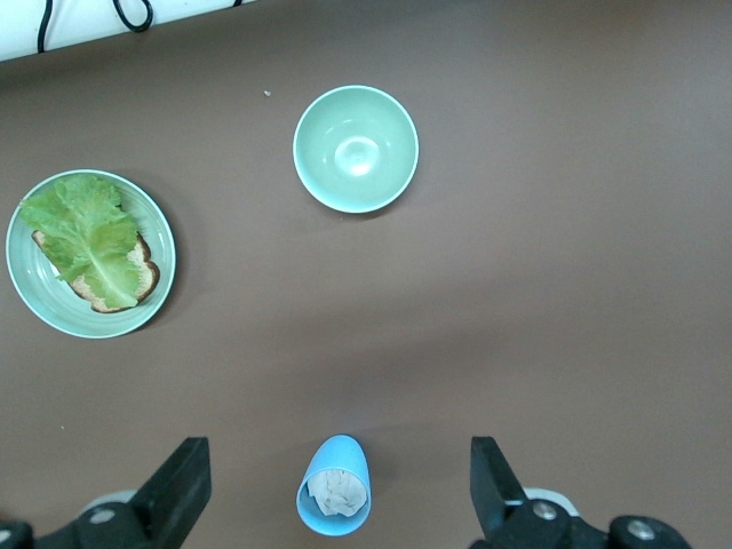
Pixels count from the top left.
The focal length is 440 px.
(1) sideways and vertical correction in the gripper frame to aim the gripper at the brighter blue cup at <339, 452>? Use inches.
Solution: You'd move 1.0 inches to the left and 6.5 inches down.
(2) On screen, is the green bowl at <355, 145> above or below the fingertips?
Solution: In the shot, the green bowl at <355, 145> is above the fingertips.
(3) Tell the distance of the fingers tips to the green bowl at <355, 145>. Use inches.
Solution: About 16.2 inches from the green bowl at <355, 145>.
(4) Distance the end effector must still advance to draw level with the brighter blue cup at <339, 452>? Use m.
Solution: I'd say 0.330 metres.
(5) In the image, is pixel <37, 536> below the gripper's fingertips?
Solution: Yes.
